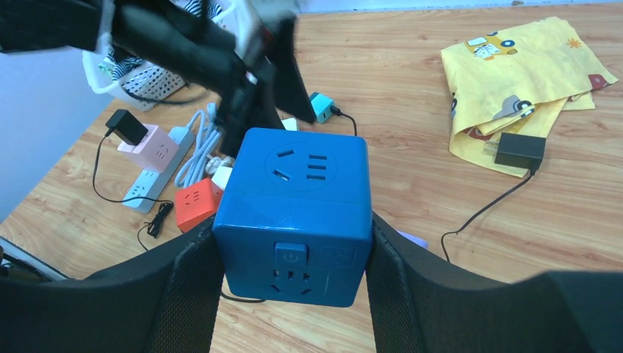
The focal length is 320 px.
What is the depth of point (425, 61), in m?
0.552
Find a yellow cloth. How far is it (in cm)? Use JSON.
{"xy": [524, 73], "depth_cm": 43.4}
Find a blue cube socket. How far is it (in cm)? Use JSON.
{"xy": [292, 222], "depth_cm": 11.2}
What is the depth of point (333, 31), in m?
0.679
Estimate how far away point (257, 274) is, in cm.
12.7
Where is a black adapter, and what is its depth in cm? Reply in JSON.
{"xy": [124, 124], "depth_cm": 48.5}
